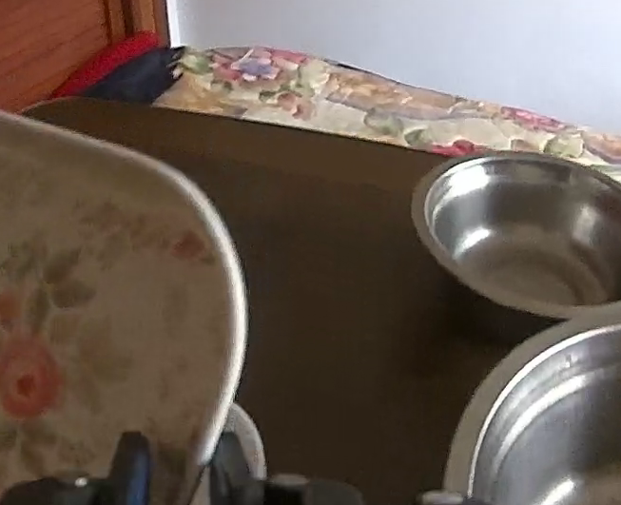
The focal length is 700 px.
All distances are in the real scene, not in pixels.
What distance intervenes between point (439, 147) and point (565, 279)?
2.886 ft

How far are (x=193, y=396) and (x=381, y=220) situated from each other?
247mm

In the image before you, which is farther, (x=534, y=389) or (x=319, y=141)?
(x=319, y=141)

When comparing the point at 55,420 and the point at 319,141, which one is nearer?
the point at 55,420

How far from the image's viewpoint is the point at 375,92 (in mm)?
1349

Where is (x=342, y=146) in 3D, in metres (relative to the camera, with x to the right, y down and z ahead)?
(0.021, -0.065, 0.432)

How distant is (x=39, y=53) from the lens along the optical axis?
108.2 cm

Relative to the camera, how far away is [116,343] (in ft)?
0.471

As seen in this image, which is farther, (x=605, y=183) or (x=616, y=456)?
(x=605, y=183)

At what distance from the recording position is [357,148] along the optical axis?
1.407 ft

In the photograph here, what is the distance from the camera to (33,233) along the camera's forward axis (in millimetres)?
159

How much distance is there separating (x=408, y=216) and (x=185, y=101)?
0.921 m

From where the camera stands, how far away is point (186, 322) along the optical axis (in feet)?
0.450

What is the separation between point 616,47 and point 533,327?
1.815 m

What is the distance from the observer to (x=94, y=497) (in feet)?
0.288

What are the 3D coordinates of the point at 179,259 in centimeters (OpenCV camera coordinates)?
(-2.7, 0.1, 14.2)

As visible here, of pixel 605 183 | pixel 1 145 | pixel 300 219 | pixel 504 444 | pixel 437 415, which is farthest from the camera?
pixel 300 219

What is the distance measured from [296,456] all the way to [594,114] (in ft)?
6.353

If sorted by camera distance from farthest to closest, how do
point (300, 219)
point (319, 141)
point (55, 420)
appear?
point (319, 141), point (300, 219), point (55, 420)

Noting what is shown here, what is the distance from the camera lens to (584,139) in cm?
122.2

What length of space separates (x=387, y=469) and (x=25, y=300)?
0.477ft

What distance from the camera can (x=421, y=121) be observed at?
4.116 ft

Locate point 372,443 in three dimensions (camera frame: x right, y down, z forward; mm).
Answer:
(24, 70, 251)
